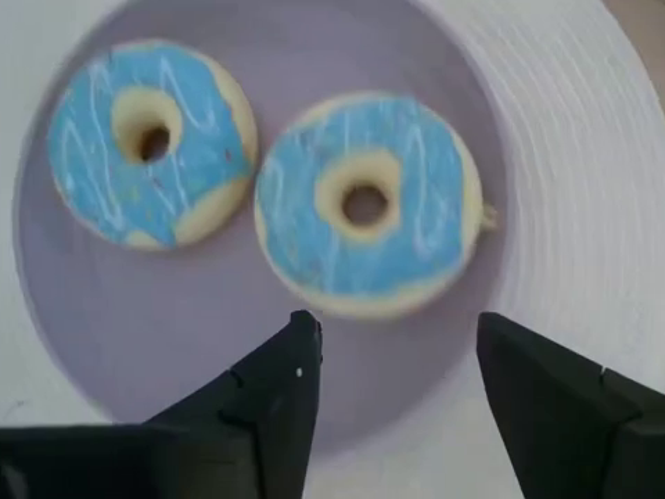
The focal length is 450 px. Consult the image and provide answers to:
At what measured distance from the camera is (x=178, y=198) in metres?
0.168

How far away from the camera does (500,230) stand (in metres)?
0.166

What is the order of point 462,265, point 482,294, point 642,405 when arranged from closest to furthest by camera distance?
1. point 642,405
2. point 462,265
3. point 482,294

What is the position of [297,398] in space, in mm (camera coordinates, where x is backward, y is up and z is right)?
(-81, -27, -6)

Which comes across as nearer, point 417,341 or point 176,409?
point 176,409

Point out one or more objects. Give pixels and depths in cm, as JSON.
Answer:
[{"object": "lilac plate", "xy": [197, 326], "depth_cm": 19.4}]

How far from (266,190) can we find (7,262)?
5.56 inches

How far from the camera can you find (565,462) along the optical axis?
0.068m

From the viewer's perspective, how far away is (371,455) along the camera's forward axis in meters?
0.180

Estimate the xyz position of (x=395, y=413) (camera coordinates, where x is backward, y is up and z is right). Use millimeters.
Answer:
(-172, -63, 24)

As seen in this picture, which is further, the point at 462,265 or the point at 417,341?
the point at 417,341

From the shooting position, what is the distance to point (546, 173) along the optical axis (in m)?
0.174

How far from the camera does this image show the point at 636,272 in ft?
0.543

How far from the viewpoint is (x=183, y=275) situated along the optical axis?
197mm

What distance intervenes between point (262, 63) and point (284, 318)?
106mm

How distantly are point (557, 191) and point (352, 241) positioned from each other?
87 mm

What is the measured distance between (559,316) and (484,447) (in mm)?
59

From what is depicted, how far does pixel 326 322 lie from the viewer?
184mm
